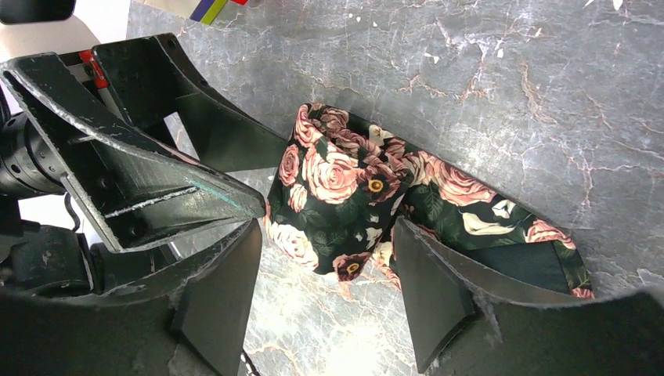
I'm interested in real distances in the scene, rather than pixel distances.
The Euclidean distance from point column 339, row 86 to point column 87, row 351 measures 197 millimeters.
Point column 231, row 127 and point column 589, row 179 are 200 millimeters apart.
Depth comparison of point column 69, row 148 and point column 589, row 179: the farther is point column 69, row 148.
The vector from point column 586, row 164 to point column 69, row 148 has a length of 227 millimeters.
